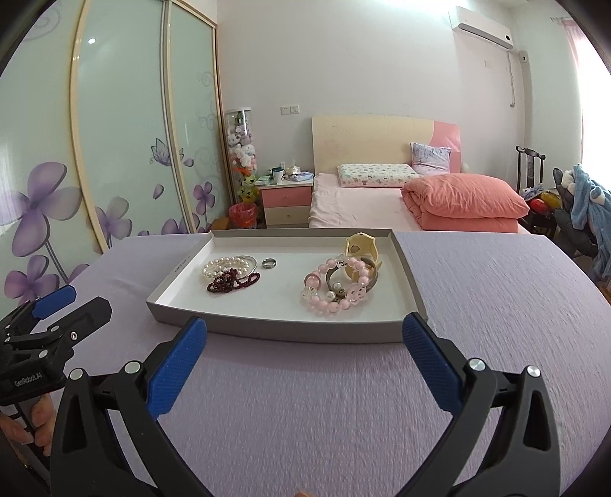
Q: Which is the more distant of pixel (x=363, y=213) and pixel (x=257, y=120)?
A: pixel (x=257, y=120)
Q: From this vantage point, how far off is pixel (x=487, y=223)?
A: approximately 0.96 meters
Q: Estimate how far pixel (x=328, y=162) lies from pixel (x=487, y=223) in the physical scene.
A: approximately 1.50 meters
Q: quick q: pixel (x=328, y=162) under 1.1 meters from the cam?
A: no
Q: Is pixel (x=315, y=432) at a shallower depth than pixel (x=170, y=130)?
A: yes
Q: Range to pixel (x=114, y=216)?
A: approximately 0.91 meters
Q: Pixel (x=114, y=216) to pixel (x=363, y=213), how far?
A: approximately 1.37 meters
